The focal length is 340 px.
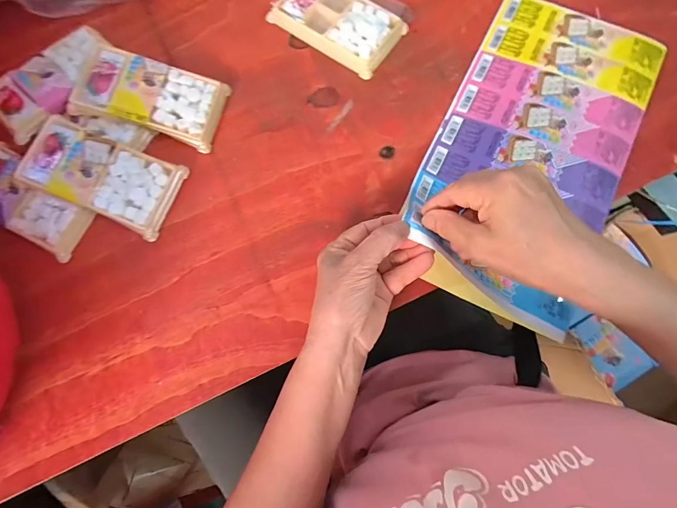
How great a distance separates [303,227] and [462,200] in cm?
15.1

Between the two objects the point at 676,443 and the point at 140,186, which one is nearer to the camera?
the point at 676,443

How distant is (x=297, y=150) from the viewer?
1.138 ft

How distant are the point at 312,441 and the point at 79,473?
756 millimetres

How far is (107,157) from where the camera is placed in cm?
32.0

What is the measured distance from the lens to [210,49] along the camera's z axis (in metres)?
0.373

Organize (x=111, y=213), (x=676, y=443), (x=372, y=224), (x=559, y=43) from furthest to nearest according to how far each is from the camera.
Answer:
(x=559, y=43) → (x=111, y=213) → (x=372, y=224) → (x=676, y=443)

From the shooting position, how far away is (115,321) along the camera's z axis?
31.0 centimetres

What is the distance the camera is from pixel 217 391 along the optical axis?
0.302 metres

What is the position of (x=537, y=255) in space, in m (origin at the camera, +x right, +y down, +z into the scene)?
(0.123, 0.001, 0.210)

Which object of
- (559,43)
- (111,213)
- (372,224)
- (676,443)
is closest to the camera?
(676,443)

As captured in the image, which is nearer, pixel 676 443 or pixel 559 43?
pixel 676 443

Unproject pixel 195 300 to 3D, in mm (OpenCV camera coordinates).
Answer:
(-136, 44, 322)

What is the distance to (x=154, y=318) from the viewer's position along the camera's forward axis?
12.41 inches

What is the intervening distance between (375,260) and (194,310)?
18.1 centimetres

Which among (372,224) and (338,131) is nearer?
(372,224)

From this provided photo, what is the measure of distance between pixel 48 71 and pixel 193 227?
20.9 cm

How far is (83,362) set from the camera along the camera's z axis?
0.302 m

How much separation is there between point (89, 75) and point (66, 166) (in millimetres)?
92

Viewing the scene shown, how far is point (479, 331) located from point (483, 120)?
23.0 centimetres

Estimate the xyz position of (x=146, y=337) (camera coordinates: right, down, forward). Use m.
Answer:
(-0.176, 0.076, 0.311)

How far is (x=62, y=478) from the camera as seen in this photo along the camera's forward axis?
2.337 ft

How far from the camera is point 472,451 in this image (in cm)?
21.5
